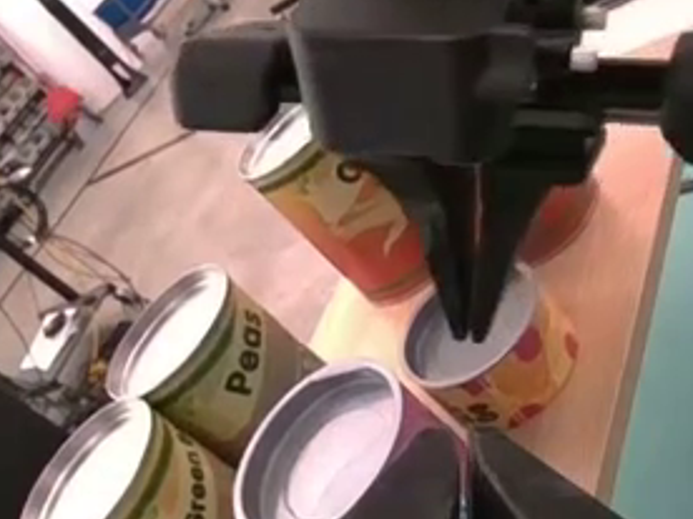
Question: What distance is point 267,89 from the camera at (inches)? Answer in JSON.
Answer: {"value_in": 9.8}

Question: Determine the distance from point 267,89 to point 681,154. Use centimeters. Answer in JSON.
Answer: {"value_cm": 12.0}

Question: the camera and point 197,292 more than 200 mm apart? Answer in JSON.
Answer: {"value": true}

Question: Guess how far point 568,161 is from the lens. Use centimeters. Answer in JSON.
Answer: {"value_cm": 22.7}

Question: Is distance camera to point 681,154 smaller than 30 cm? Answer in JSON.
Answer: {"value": true}

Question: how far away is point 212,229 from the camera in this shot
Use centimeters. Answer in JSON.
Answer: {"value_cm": 349.1}

